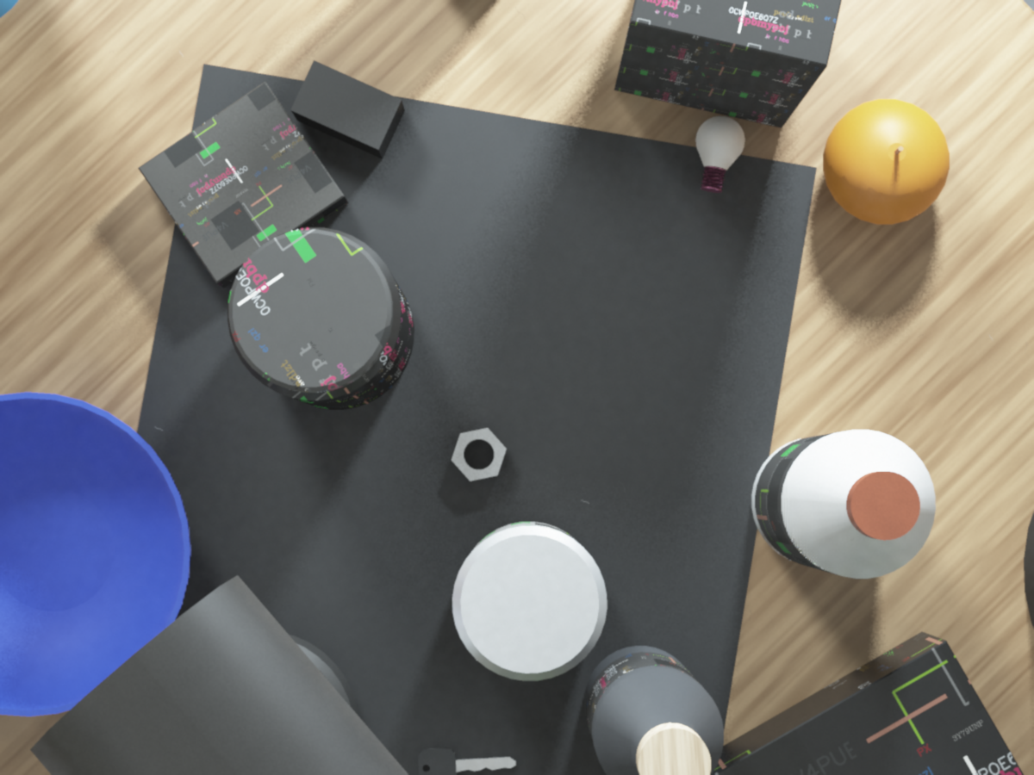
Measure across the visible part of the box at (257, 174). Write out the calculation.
Physical size ≈ 8.0 cm
Edges: (180, 228), (306, 142)
Size in pixels = √((306 - 180)² + (228 - 142)²) = 153 px
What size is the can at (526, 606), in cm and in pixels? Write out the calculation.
Physical size ≈ 7.4 cm
Edges: (481, 663), (578, 542)
Size in pixels = √((578 - 481)² + (663 - 542)²) = 155 px
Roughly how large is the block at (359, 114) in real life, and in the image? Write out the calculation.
Physical size ≈ 5.4 cm
Edges: (301, 88), (394, 130)
Size in pixels = √((394 - 301)² + (130 - 88)²) = 102 px
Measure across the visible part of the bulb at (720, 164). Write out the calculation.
Physical size ≈ 4.0 cm
Edges: (720, 116), (720, 192)
Size in pixels = 192 - 116 = 76 px
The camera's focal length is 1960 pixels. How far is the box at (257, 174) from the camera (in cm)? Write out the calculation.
Depth = focal length × physical size / size in pixels = 1960 × 8.0 / 153 = 102.5 cm
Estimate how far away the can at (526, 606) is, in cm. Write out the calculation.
Depth = focal length × physical size / size in pixels = 1960 × 7.4 / 155 = 93.6 cm
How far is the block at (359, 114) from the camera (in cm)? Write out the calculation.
Depth = focal length × physical size / size in pixels = 1960 × 5.4 / 102 = 103.8 cm
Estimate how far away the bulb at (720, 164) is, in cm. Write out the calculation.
Depth = focal length × physical size / size in pixels = 1960 × 4.0 / 76 = 103.2 cm
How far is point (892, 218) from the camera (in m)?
1.014
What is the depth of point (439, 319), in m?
1.051
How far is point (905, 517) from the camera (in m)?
0.847
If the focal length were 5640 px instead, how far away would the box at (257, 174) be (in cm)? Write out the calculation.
Depth = focal length × physical size / size in pixels = 5640 × 8.0 / 153 = 294.9 cm
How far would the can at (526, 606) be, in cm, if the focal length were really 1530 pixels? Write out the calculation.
Depth = focal length × physical size / size in pixels = 1530 × 7.4 / 155 = 73.0 cm
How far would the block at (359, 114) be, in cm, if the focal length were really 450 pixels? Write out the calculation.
Depth = focal length × physical size / size in pixels = 450 × 5.4 / 102 = 23.8 cm
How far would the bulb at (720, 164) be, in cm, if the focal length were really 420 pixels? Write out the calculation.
Depth = focal length × physical size / size in pixels = 420 × 4.0 / 76 = 22.1 cm
